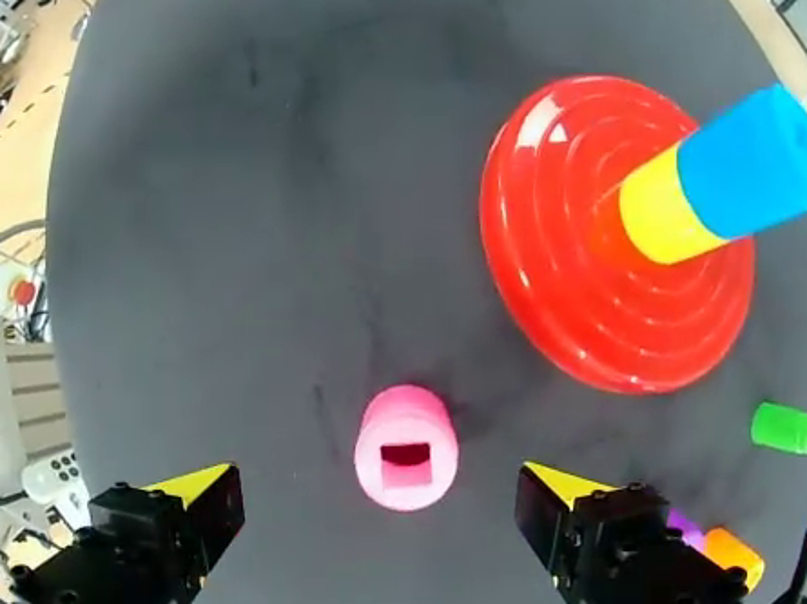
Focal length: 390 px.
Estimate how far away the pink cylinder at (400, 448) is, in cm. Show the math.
Real size ≈ 3.3 cm
Edge pixels: (356, 448), (457, 448)
Size in the image = 457 − 356 = 101 px
Distance = focal length × real size / size in the image = 390 × 3.3 / 101 = 12.7 cm
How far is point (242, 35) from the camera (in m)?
0.175
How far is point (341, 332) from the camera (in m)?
0.175
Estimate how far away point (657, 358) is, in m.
0.148
